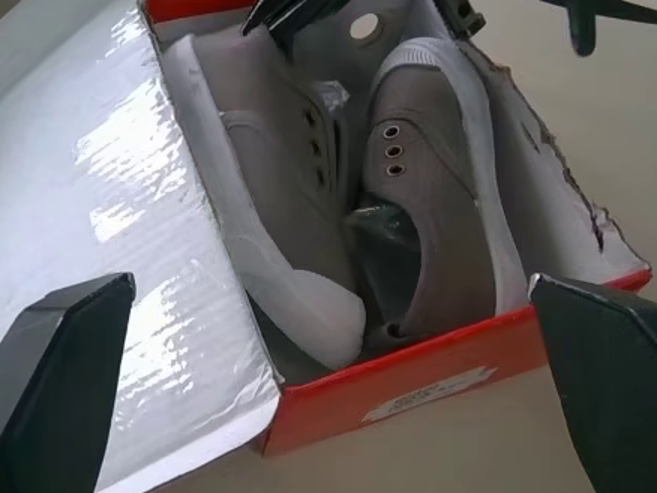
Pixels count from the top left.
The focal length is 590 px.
What's farther from the viewpoint: point (273, 27) or point (630, 423)?

Point (273, 27)

In this picture, how far from the camera is point (239, 234)? No need to be exact.

0.21 m

Can you measure point (39, 402) to point (227, 65)? No need to be exact.

0.22 m

Between point (107, 366) and point (227, 65), what's closest to the camera?

Point (107, 366)

closer to camera: point (242, 170) or point (39, 402)?

Point (39, 402)

